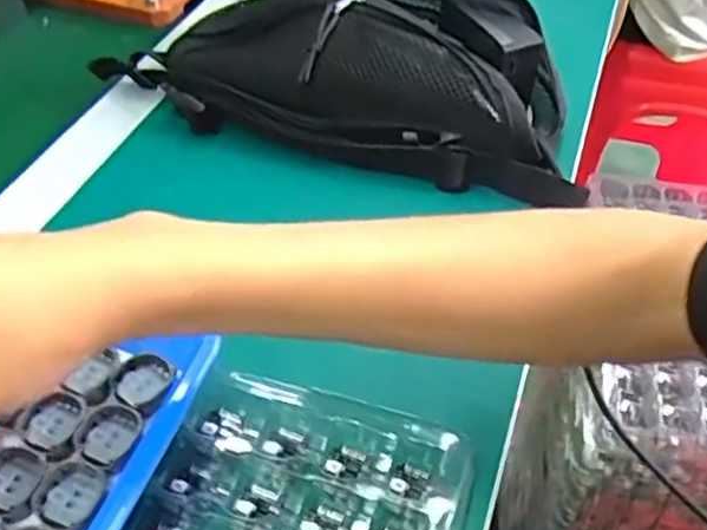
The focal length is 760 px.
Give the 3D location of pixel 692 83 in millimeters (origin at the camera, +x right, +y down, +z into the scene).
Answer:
(479, -257, 1080)

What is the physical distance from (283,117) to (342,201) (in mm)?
70

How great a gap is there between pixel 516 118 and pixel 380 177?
95mm

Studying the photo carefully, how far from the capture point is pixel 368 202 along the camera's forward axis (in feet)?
1.752

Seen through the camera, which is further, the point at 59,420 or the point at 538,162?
the point at 538,162

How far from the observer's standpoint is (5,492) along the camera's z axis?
0.309m

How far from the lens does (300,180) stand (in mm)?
531

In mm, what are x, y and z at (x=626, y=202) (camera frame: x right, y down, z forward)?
(267, -61, 745)

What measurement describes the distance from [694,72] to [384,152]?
2.485 ft

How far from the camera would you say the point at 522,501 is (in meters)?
0.902

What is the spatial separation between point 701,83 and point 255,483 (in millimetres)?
973

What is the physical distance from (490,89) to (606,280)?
8.60 inches

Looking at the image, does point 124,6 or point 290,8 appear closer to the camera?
point 290,8

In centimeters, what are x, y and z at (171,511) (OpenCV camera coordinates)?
(-8.1, 11.0, 33.7)

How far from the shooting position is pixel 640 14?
1.021m

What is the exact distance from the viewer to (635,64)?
108.1 cm

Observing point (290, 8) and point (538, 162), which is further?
point (290, 8)

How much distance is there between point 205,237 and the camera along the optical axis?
0.281m

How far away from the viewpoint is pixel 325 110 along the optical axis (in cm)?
51.0

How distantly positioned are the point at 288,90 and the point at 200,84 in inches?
2.51

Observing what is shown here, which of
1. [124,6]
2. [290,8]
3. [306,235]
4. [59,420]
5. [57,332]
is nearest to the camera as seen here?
[57,332]

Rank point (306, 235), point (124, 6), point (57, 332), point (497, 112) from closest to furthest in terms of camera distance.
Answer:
point (57, 332) < point (306, 235) < point (497, 112) < point (124, 6)

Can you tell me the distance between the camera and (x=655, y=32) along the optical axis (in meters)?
1.032
